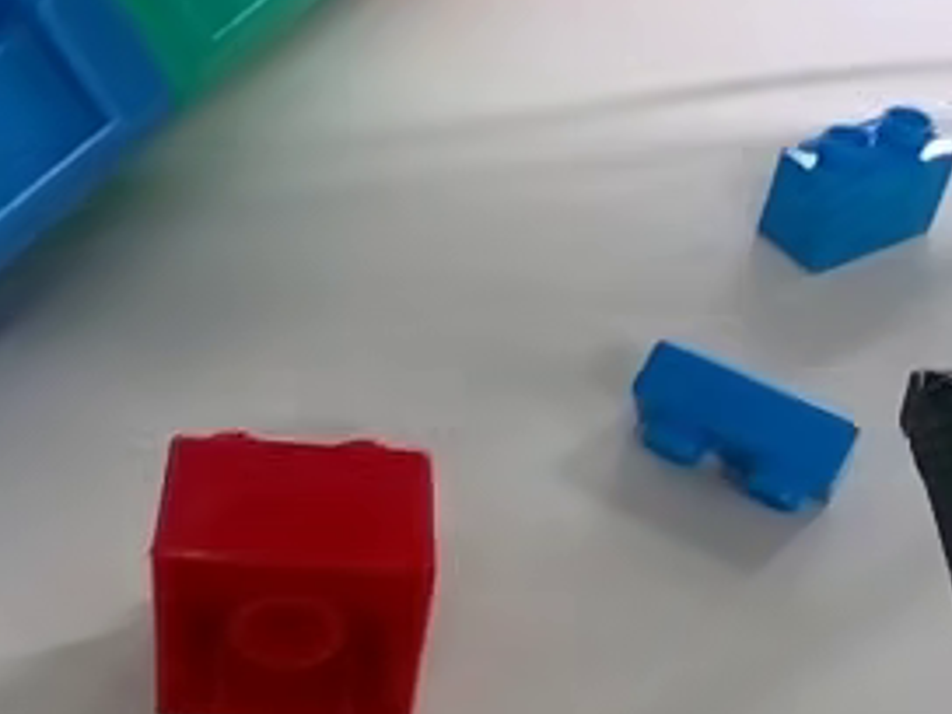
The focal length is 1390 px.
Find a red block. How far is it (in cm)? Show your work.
Position in the image: (292, 582)
Endpoints: (153, 570), (436, 592)
Apparent size = sqrt((436 - 153)^2 + (592 - 570)^2) = 284 px
Actual size ≈ 3.1 cm
Depth = focal length * actual size / apparent size = 1390 * 3.1 / 284 = 15.2 cm
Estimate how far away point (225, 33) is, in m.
0.244
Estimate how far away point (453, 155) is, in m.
0.268
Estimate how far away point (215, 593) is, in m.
0.153
